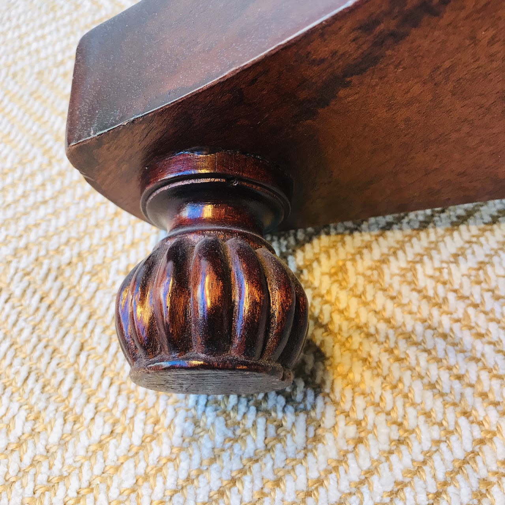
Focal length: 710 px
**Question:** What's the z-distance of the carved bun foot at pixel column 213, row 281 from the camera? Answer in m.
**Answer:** ~0.292 m

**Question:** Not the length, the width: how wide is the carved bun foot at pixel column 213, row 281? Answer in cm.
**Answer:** ~7.4 cm

